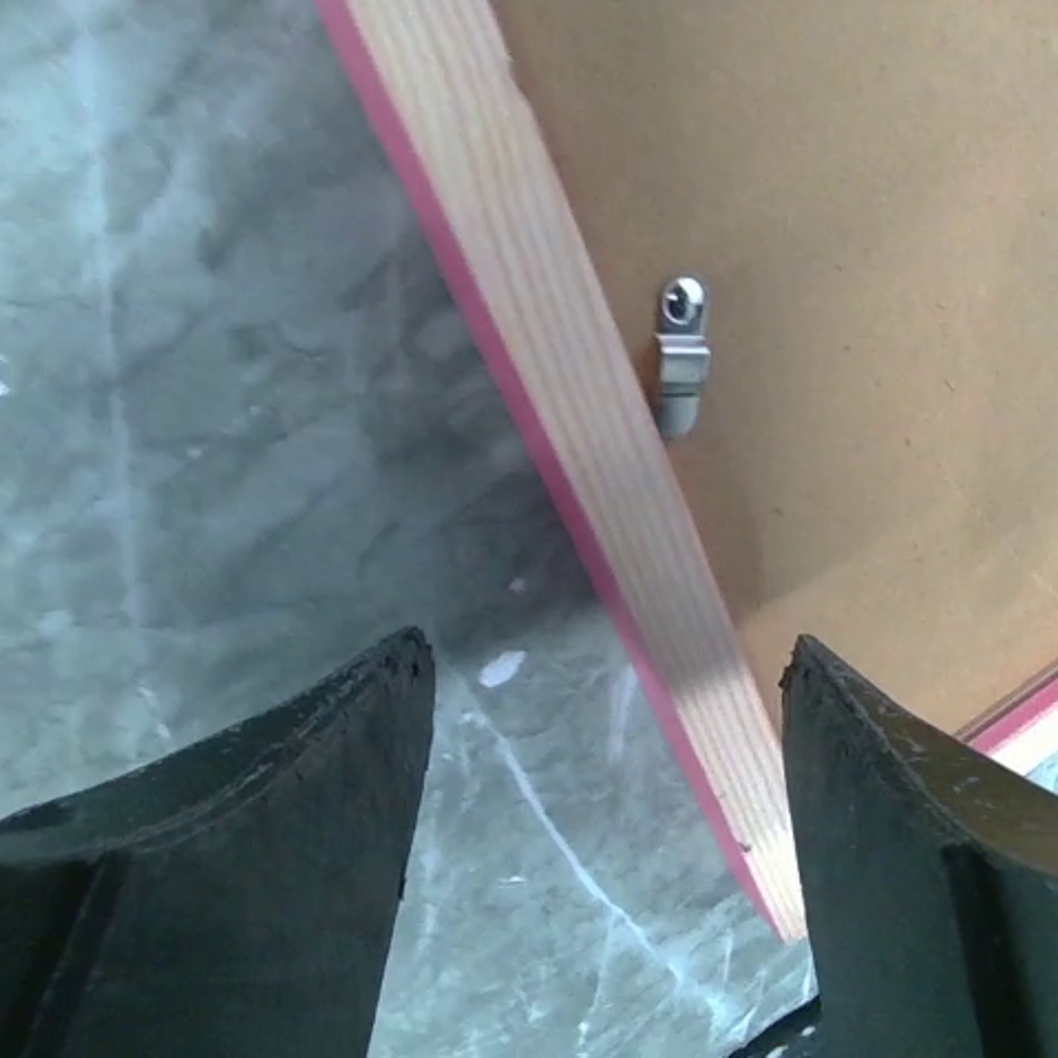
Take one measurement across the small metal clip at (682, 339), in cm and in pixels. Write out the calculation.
Actual span ≈ 2.3 cm
Opposite edges: (681, 277), (685, 431)
Span in pixels = √((685 - 681)² + (431 - 277)²) = 154 px
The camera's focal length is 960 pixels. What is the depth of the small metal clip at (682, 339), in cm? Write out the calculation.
Depth = focal length × actual span / span in pixels = 960 × 2.3 / 154 = 14.3 cm
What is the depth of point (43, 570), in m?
0.124
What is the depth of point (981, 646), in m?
0.195
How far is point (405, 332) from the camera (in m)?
0.132
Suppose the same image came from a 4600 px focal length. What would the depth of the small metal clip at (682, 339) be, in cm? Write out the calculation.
Depth = focal length × actual span / span in pixels = 4600 × 2.3 / 154 = 68.7 cm
